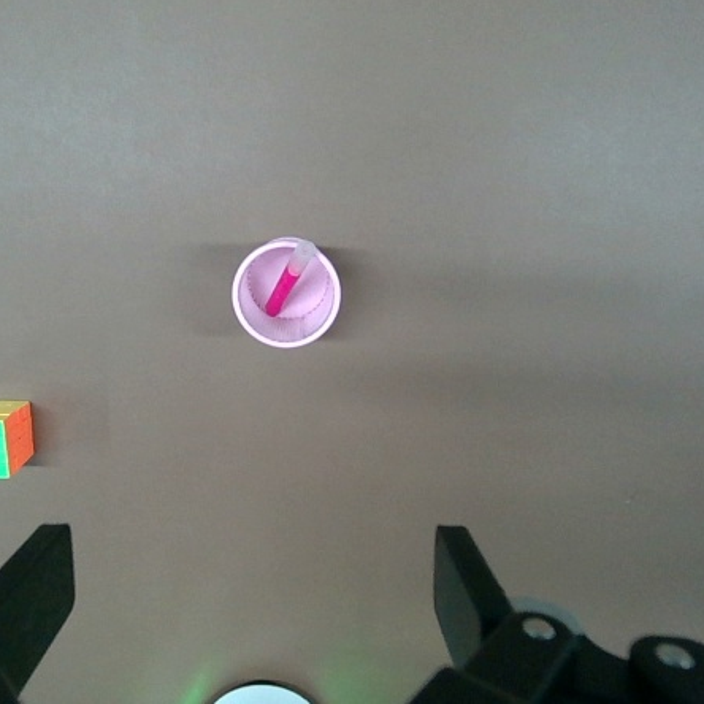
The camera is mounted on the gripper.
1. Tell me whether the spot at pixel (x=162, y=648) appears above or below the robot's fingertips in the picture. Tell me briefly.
In the picture, the spot at pixel (x=162, y=648) is below the robot's fingertips.
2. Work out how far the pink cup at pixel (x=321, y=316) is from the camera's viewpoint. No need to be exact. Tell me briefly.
Roughly 56cm from the viewpoint.
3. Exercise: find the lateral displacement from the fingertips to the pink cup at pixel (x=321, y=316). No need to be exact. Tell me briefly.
About 3cm right, I think.
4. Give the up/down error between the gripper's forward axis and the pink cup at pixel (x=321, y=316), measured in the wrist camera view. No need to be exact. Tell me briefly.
Moving 4cm up aligns it.
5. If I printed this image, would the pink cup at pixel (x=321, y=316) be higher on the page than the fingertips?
Yes.
